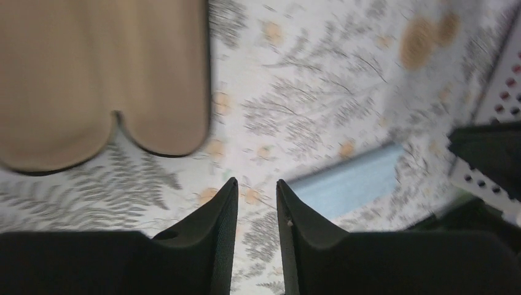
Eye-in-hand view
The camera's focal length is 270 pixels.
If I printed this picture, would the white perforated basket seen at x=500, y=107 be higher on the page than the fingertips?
Yes.
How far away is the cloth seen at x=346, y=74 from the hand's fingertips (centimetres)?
I estimate 13.7 cm.
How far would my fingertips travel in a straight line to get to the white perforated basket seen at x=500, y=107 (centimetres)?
Roughly 32.5 cm.
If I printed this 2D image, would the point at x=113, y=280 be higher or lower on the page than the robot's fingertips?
The point at x=113, y=280 is lower in the 2D image.
